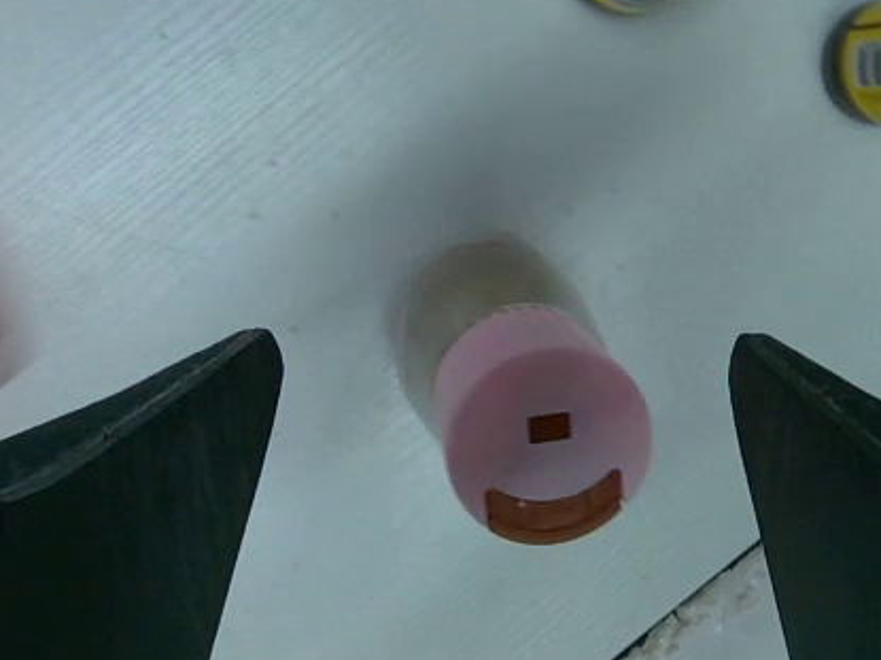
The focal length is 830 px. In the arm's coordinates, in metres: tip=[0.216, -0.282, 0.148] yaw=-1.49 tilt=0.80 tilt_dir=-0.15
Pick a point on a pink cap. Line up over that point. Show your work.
Pink cap: pixel (540, 442)
Going straight down, the gripper lands at: (432, 264)
Offset right in the picture ≈ 0.012 m
Offset up in the picture ≈ -0.026 m
Picture right, in the arm's axes = (cos(yaw), sin(yaw)) = (cos(-1.49), sin(-1.49)) = (0.081, -0.997)
Picture up, in the arm's axes = (-sin(yaw), cos(yaw)) = (0.997, 0.081)
Move = offset right * picture right + offset up * picture up = 0.012 * (0.081, -0.997) + (-0.026) * (0.997, 0.081) = (-0.025, -0.014) m
Goal = tip + move = (0.216, -0.282) + (-0.025, -0.014) = (0.191, -0.296) m
Distance to move = sqrt((-0.025)^2 + (-0.014)^2) = 0.029 m
Already lined up (within 0.02 m)? 0.029 >= 0.02, so no
